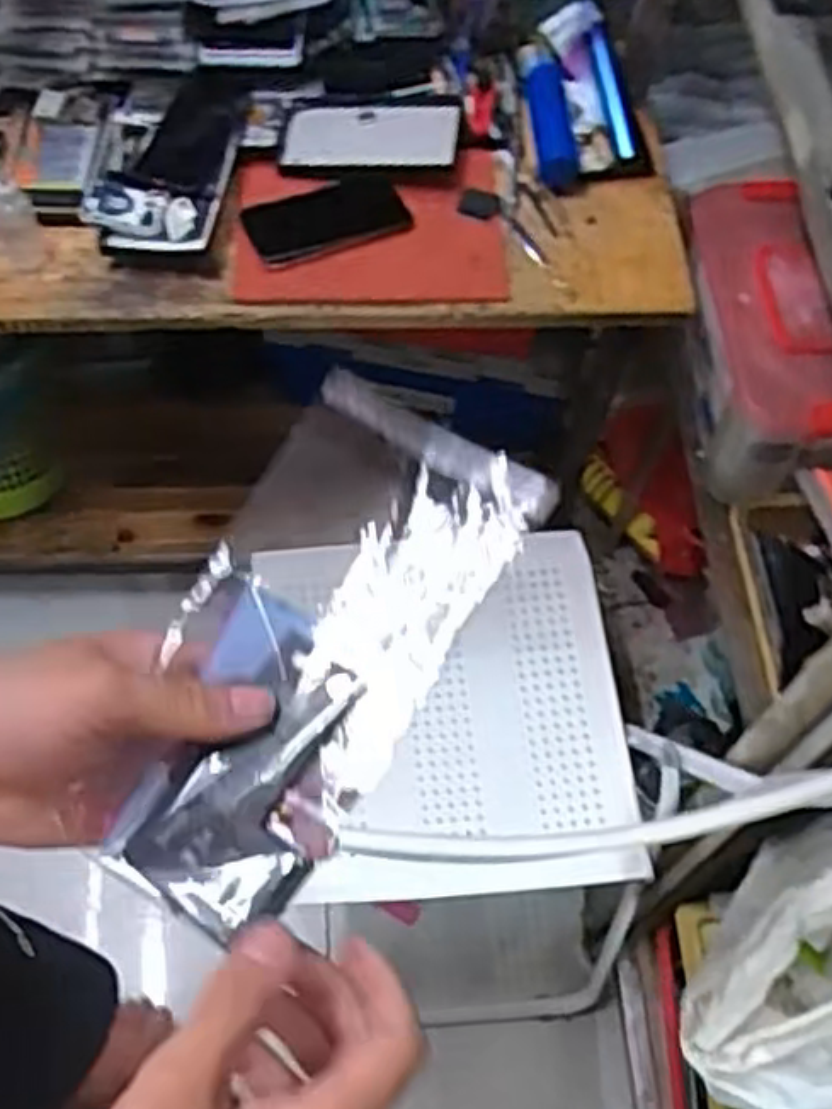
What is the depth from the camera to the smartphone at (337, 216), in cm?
112.5
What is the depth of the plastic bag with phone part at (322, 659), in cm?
42.4
